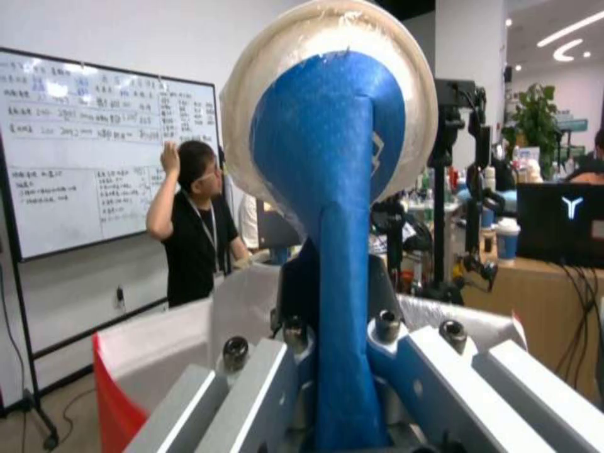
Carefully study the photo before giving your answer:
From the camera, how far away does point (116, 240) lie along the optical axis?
2213 mm

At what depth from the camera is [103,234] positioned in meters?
2.139

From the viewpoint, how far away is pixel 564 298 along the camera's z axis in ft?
4.131

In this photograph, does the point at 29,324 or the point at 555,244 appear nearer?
the point at 555,244

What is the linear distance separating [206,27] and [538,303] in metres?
2.930

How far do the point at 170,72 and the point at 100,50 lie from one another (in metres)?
0.521

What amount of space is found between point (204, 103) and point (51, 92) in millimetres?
1133

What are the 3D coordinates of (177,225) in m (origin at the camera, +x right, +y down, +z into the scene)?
(-0.653, -0.017, 1.596)

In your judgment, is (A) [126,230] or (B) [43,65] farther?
(A) [126,230]

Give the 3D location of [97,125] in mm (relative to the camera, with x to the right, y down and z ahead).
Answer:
(-1413, -540, 2088)

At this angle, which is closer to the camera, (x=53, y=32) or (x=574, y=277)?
(x=574, y=277)

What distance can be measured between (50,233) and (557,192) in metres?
2.759

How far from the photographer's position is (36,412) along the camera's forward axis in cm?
182.2

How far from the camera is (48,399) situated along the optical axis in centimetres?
206.3

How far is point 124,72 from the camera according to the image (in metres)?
2.220

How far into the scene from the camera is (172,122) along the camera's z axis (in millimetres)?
2530

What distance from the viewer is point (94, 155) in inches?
81.53
